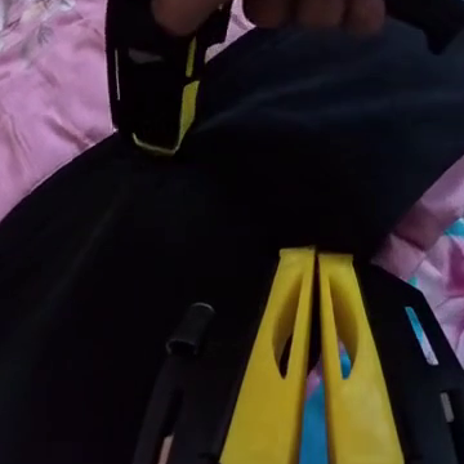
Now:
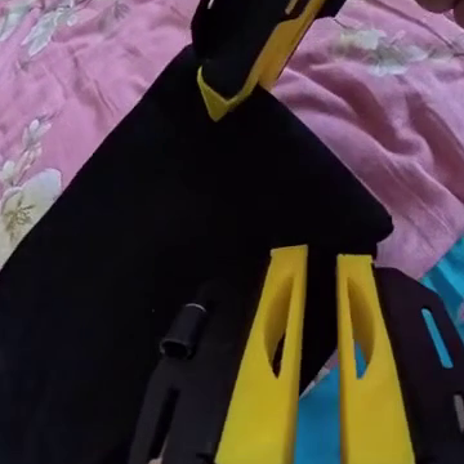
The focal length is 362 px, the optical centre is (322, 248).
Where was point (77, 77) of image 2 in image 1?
out of view
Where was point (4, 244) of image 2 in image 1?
out of view
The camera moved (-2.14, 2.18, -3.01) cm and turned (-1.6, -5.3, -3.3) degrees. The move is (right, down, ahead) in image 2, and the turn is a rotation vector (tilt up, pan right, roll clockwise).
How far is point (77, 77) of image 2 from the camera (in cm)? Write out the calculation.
Same point in image 1: out of view, so can't triangulate
Depth ≈ 27.7 cm
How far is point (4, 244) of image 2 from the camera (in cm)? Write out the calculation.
Same point in image 1: out of view, so can't triangulate
Depth ≈ 22.4 cm
